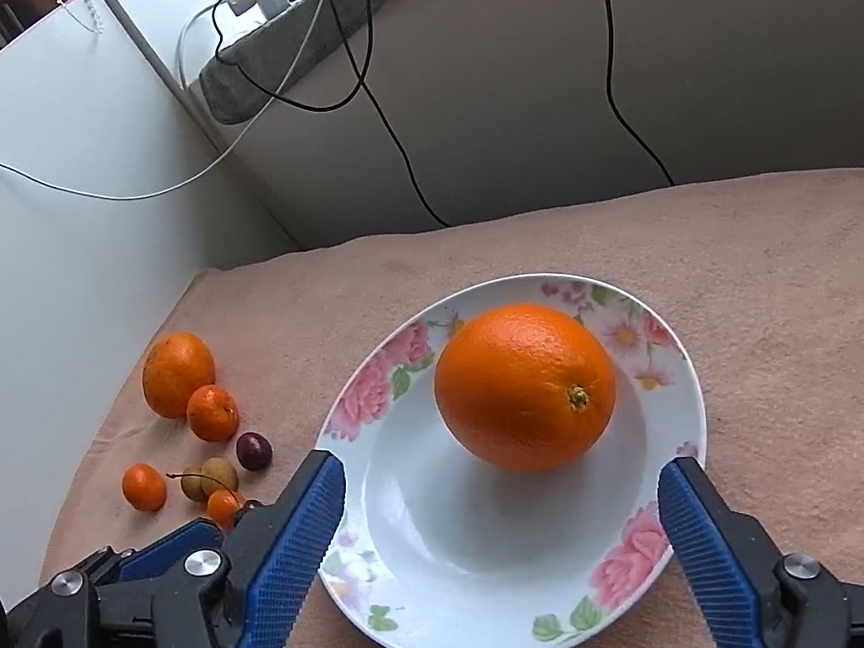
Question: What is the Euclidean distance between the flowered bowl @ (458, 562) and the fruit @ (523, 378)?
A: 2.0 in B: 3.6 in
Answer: B

